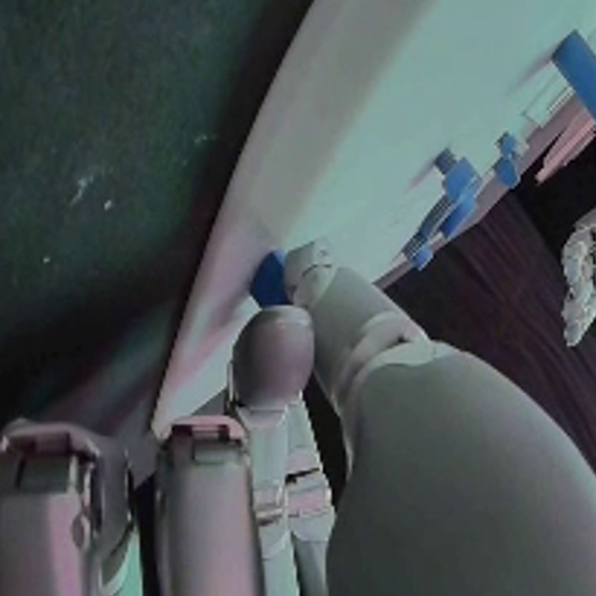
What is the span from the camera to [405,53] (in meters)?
0.07

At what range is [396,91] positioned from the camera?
81 mm

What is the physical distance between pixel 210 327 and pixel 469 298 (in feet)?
4.59

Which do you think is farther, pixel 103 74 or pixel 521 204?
pixel 521 204

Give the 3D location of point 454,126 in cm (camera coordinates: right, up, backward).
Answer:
(5.2, 5.0, -12.8)

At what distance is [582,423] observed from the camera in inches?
56.25

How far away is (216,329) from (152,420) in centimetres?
5.7

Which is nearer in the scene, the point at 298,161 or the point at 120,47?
the point at 120,47

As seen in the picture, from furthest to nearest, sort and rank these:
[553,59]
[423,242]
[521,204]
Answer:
[521,204], [423,242], [553,59]

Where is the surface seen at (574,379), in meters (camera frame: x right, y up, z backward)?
(1.361, -0.270, -1.614)

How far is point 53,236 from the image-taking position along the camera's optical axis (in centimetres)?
6.8

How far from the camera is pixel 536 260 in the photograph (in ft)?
7.00

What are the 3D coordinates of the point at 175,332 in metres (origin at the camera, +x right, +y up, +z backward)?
(-0.043, -0.009, -0.137)

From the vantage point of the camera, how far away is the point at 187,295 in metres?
0.12

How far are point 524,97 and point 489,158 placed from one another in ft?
0.39

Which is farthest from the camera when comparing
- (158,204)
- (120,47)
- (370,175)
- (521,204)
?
(521,204)

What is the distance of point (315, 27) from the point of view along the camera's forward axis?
0.247 feet

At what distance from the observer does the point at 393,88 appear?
0.259 ft

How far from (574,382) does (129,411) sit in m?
2.05

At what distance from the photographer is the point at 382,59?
0.234 ft

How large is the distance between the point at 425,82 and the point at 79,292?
0.09 m

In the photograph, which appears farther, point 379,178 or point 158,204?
point 379,178
